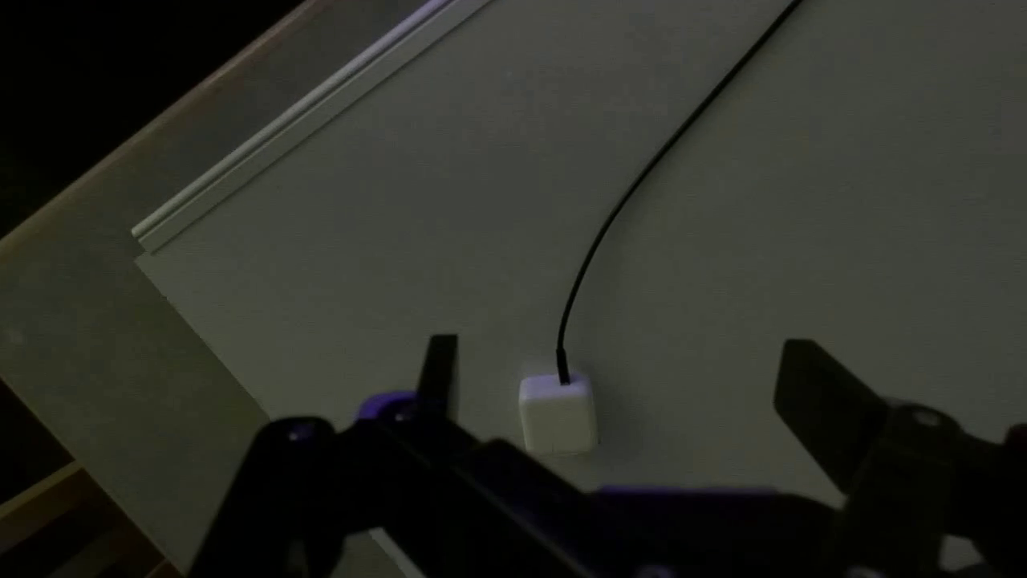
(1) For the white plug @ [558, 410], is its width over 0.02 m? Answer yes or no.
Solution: Yes
